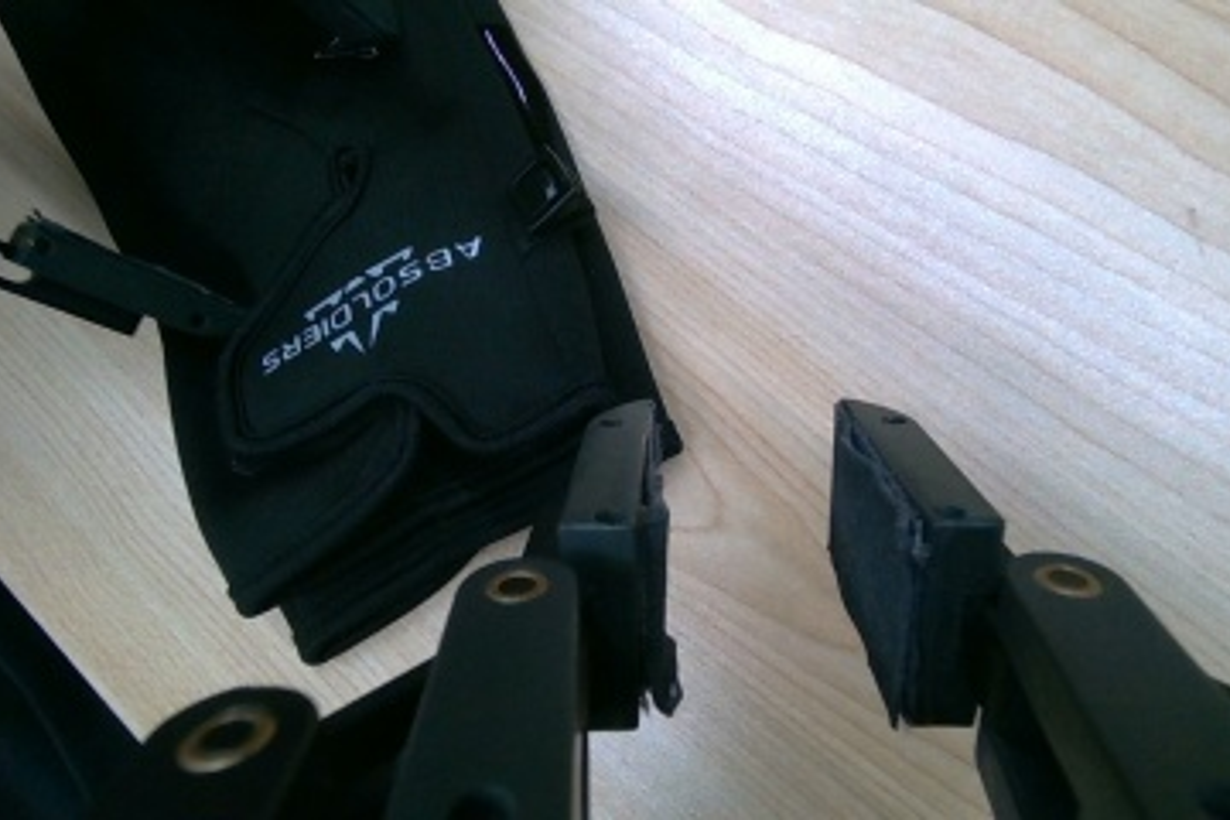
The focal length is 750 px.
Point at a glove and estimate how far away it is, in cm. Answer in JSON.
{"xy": [312, 141], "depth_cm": 16.7}
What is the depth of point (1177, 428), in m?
0.14
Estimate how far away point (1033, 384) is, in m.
0.14
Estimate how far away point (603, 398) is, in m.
0.14
